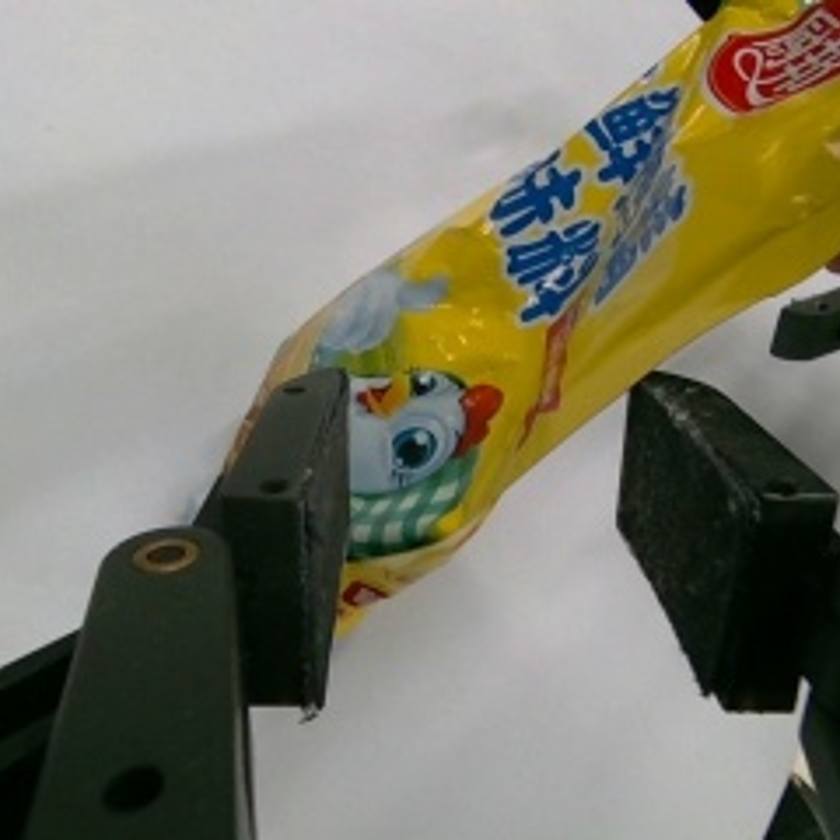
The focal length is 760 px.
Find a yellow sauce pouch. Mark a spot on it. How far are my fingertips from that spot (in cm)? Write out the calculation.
Where the fingertips would meet: at (480, 433), depth ≈ 11.2 cm
Yellow sauce pouch: at (754, 148), depth ≈ 13.8 cm
Forward = object depth - fingertip depth = 13.8 - 11.2 = 2.6 cm
Right of the fingertips ≈ 5.2 cm
Down from the fingertips ≈ -5.1 cm
Distance = √(forward² + right² + down²) = √(2.6² + 5.2² + (-5.1)²) = 7.7 cm
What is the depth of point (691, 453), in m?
0.086
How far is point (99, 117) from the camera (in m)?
0.264
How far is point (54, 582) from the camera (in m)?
0.193
